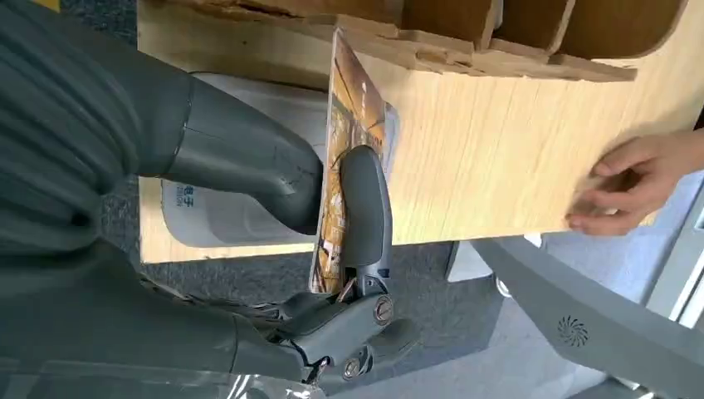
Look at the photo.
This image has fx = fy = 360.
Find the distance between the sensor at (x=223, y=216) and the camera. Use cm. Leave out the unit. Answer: 19.3
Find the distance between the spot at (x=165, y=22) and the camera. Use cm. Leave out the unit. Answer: 17.7
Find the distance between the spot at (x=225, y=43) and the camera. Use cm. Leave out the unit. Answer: 19.3
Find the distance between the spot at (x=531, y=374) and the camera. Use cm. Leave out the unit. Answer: 233.8
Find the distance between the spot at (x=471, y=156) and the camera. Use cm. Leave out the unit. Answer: 30.2
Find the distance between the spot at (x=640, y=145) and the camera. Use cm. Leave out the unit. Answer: 37.6
